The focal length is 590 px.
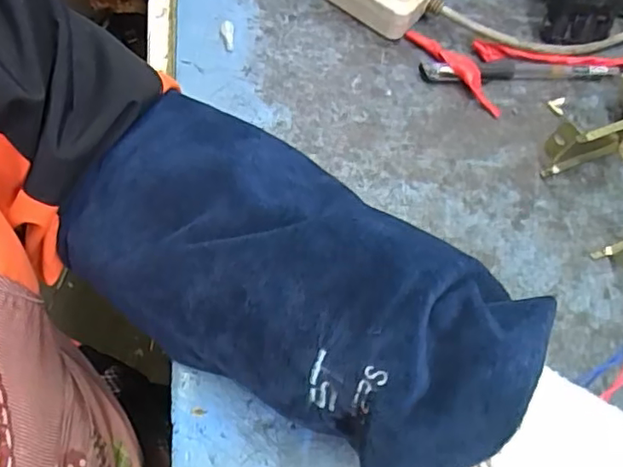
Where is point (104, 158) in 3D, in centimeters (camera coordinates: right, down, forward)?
(-9.9, -3.6, 27.2)

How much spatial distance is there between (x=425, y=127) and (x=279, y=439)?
221mm

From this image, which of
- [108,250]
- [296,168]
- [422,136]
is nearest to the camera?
[108,250]

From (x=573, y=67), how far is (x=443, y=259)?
0.25 meters

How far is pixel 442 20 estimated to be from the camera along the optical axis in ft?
1.41

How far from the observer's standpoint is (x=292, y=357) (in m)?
0.24

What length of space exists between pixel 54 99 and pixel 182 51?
0.575 feet

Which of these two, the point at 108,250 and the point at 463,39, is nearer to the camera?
the point at 108,250

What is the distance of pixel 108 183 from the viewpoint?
27.1 centimetres

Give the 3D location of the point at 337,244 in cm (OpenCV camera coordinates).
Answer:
(1.0, 0.4, 24.1)

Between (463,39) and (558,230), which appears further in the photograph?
(463,39)

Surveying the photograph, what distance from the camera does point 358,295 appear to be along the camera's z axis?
0.23 meters

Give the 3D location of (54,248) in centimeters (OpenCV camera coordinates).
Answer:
(-13.4, 0.8, 29.5)

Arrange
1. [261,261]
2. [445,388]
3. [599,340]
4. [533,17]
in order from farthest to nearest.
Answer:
[533,17] → [599,340] → [261,261] → [445,388]

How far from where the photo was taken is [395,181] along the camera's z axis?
383mm

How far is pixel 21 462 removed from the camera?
8.40 inches

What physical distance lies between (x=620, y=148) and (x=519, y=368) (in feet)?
0.84

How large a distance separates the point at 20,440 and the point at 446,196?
27.6cm

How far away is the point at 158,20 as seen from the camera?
1.471ft

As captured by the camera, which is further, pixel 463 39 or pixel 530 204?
pixel 463 39

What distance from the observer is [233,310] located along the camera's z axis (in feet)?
0.81

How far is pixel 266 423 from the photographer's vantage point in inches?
12.38

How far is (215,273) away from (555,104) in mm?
291
